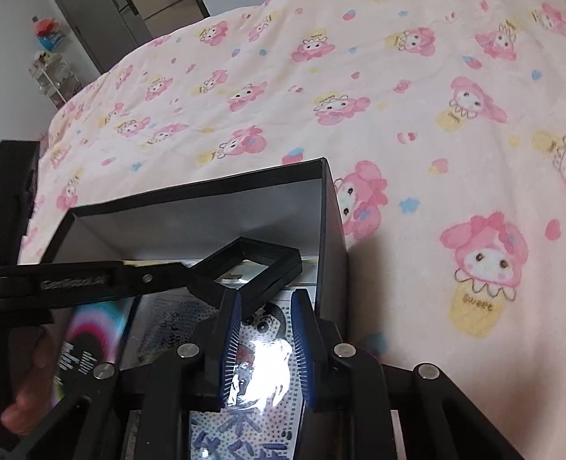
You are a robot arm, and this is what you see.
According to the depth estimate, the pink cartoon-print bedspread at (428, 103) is 288 millimetres from the camera.
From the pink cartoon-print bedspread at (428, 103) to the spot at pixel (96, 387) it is 383 millimetres.
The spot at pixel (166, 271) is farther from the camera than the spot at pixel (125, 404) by 113 millimetres.
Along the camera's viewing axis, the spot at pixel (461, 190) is 208 millimetres out.
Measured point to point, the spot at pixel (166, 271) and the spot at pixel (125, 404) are 119 millimetres apart.
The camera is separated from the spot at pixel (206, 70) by 575 millimetres.
